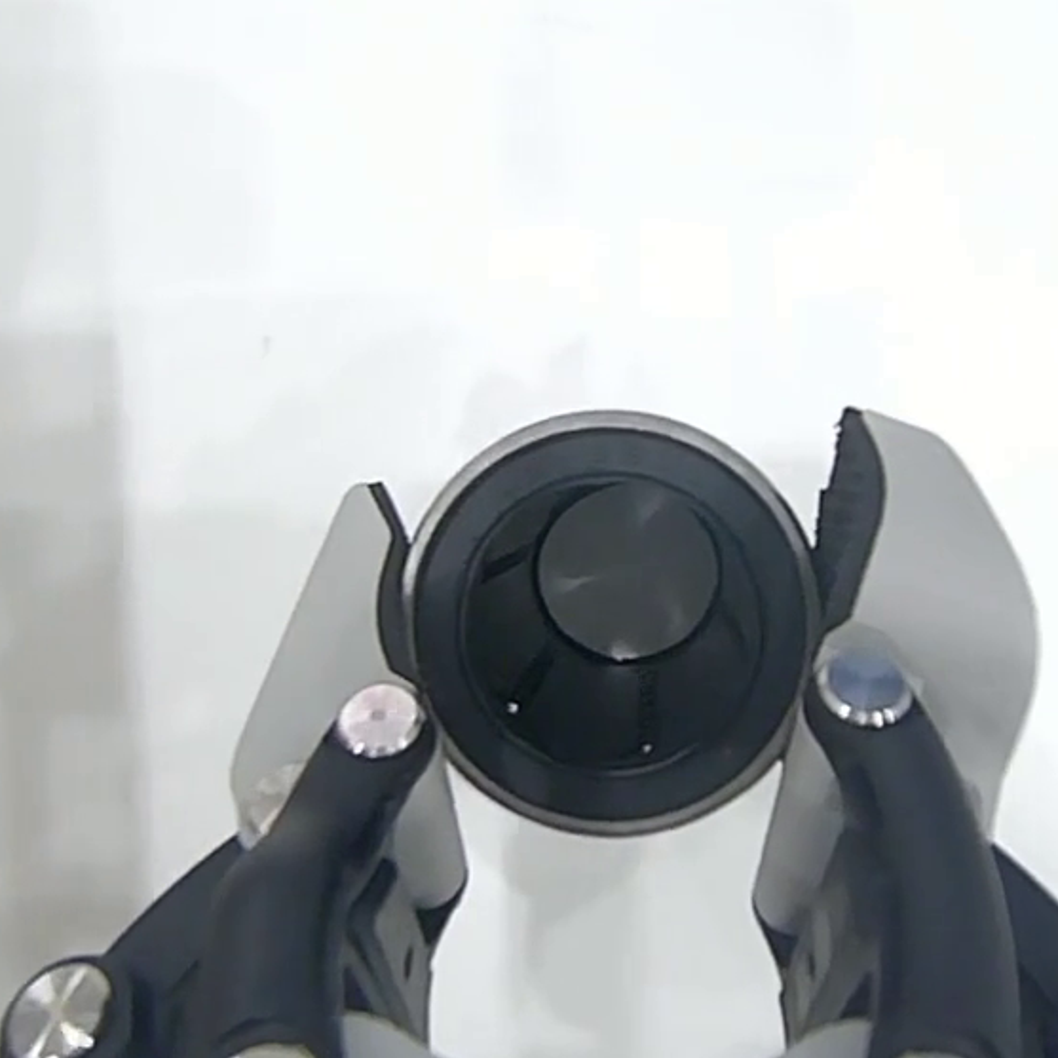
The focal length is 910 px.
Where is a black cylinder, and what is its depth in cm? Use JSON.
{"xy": [606, 644], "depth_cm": 10.3}
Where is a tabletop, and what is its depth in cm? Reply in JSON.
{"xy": [407, 0], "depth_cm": 17.4}
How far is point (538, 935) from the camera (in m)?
0.175
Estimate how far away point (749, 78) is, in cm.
17.0
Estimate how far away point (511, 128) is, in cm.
17.3
